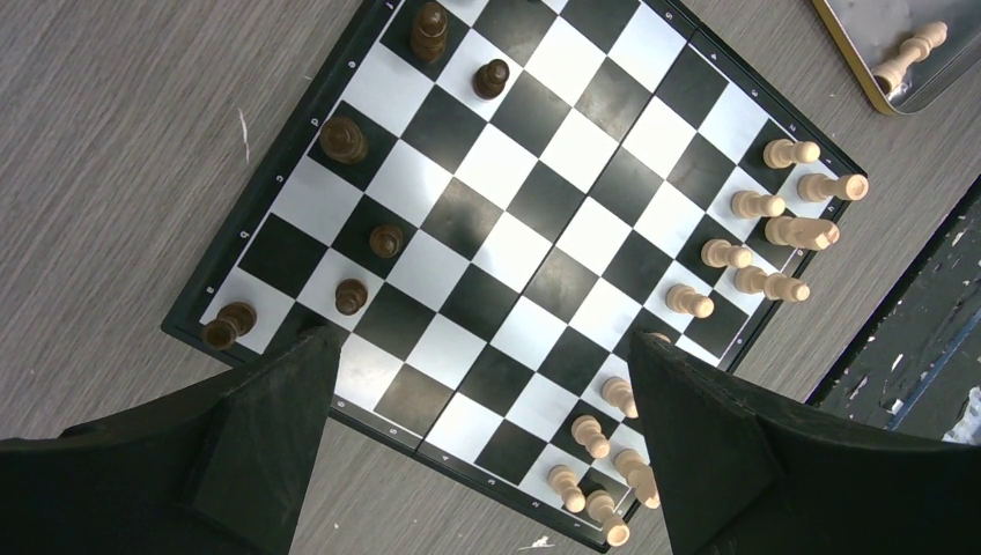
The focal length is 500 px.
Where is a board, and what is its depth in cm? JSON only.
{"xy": [553, 190], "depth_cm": 26.1}
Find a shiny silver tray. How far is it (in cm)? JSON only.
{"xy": [870, 23], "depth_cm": 29.4}
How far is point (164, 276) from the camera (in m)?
0.250
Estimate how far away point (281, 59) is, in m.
0.242
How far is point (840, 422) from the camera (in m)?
0.081
